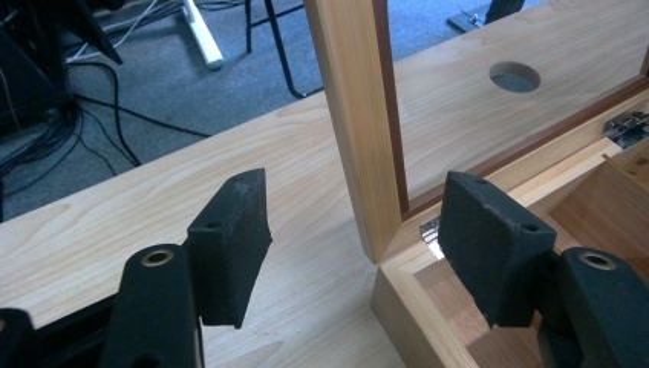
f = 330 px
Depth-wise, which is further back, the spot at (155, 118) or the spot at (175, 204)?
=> The spot at (155, 118), I'd say.
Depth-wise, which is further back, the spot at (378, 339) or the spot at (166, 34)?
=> The spot at (166, 34), I'd say.
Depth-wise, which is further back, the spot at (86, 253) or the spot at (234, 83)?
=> The spot at (234, 83), I'd say.
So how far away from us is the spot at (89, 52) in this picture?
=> The spot at (89, 52) sits about 145 centimeters away.
